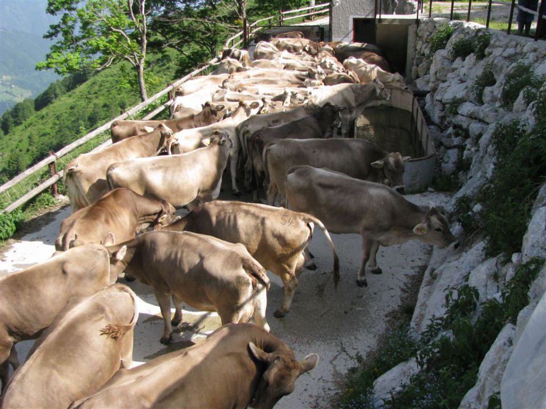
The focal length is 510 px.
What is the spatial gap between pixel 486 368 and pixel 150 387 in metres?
3.03

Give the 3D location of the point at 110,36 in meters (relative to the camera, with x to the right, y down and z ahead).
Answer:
(-9.64, -10.01, 30.08)

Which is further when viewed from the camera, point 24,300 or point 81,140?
point 81,140

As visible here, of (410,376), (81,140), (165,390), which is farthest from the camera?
(81,140)

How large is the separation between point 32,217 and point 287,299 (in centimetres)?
707

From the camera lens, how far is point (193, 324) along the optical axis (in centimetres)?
803

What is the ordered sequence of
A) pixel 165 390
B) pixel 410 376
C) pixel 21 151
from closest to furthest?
pixel 165 390
pixel 410 376
pixel 21 151

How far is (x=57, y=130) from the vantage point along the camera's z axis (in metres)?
68.6

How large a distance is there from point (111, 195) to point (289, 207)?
3.31 m

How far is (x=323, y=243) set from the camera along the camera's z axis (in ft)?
34.0

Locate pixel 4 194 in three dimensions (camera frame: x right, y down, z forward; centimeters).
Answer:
(-650, -24, 1225)

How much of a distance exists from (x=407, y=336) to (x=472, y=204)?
325cm

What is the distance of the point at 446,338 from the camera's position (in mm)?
5562

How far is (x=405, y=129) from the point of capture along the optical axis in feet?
58.4

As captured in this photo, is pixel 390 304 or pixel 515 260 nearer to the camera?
pixel 515 260

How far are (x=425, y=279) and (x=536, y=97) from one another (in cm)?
373

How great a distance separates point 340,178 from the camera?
9156mm

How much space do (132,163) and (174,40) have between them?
96.6 ft

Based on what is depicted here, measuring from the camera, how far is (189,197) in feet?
34.0

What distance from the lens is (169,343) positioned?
7.61 meters

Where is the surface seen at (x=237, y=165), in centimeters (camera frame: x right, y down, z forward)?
(-90, -99, 1289)

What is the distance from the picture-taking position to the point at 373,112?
19.8 metres

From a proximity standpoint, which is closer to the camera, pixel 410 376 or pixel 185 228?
pixel 410 376
